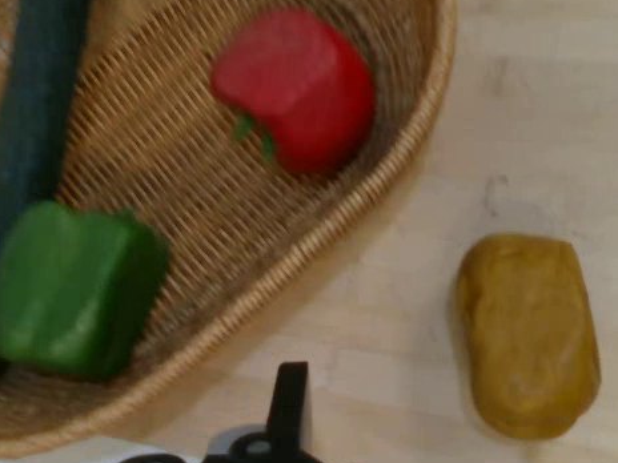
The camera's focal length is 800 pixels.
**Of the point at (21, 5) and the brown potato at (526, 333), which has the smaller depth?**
the brown potato at (526, 333)

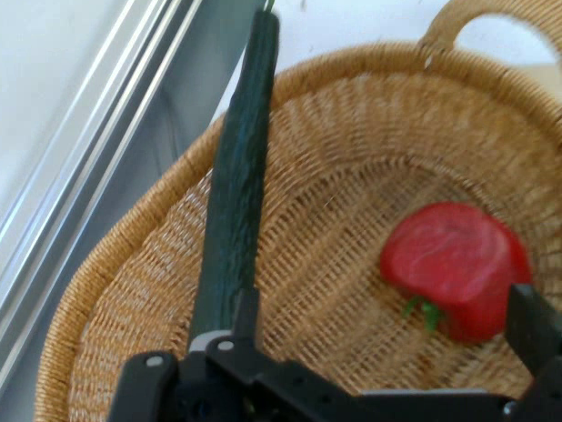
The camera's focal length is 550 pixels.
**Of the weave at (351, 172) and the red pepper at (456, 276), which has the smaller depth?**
the red pepper

